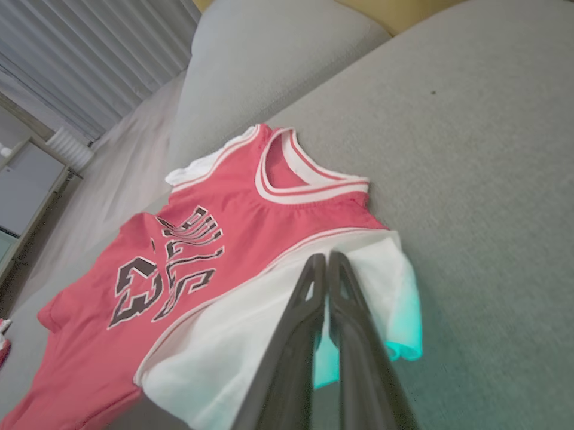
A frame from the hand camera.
Compare the depth of the spot at pixel column 233, row 58 and the spot at pixel column 319, row 178. Which is farther? Reply in plain English.
The spot at pixel column 233, row 58, by depth.
Find the distance between the spot at pixel column 444, row 132 and the camera. Reply in plain English.
The spot at pixel column 444, row 132 sits about 23.3 centimetres away.
distance camera the spot at pixel column 277, row 118
Reply in plain English.
42.9 centimetres from the camera.
The spot at pixel column 92, row 60 — depth? Reply in plain English.
About 334.7 centimetres from the camera.
